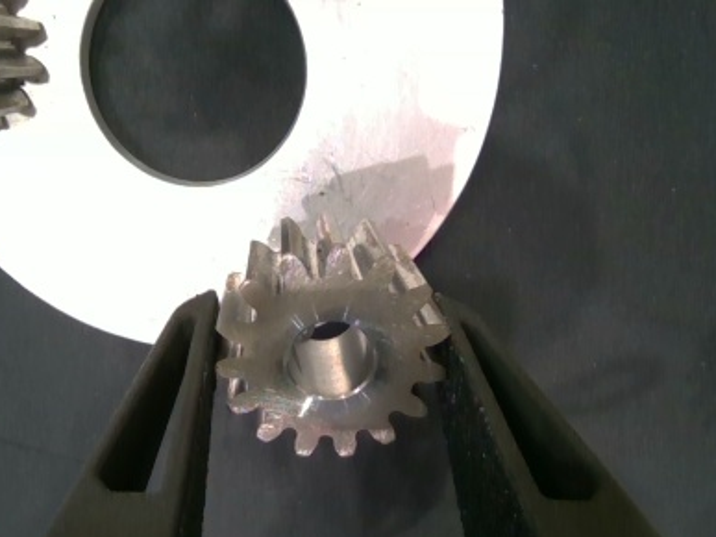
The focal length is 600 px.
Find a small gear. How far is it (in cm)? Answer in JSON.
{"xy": [332, 358], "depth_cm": 12.1}
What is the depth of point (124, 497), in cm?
7.4
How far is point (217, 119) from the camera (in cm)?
14.3
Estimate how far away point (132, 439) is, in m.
0.085
